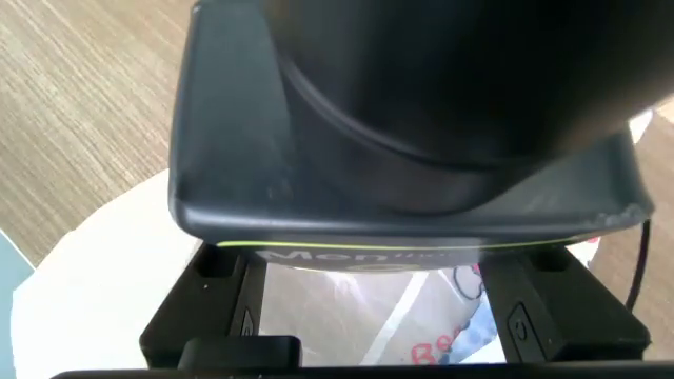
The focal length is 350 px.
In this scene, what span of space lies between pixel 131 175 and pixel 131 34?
0.418 feet

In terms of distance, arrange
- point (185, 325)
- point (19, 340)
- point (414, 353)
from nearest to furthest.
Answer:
point (185, 325) < point (19, 340) < point (414, 353)

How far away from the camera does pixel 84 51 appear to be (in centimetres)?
26.9

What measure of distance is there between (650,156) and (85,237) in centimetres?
42.8

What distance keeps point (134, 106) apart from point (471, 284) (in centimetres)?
27.7

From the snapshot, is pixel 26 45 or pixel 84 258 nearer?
pixel 84 258

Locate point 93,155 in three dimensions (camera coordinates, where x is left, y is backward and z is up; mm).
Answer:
(169, -240, 22)

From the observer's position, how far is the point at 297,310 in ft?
0.742

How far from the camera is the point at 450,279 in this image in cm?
23.4

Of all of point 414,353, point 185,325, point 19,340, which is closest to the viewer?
point 185,325

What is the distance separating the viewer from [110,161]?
0.787 ft

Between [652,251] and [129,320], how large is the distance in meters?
0.374

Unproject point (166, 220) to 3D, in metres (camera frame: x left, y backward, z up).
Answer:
(0.086, -0.177, -0.018)

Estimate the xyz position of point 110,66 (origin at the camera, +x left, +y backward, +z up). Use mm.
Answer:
(175, -267, 94)

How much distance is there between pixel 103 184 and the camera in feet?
0.766

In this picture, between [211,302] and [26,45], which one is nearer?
[211,302]

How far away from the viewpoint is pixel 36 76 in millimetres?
257

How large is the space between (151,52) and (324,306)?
24.2 cm

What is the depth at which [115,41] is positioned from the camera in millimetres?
276

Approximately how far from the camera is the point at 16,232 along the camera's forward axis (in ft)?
0.709

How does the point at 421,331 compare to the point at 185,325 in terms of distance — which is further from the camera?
the point at 421,331

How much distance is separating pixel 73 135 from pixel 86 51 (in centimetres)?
7.6

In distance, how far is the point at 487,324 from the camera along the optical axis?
0.210 m
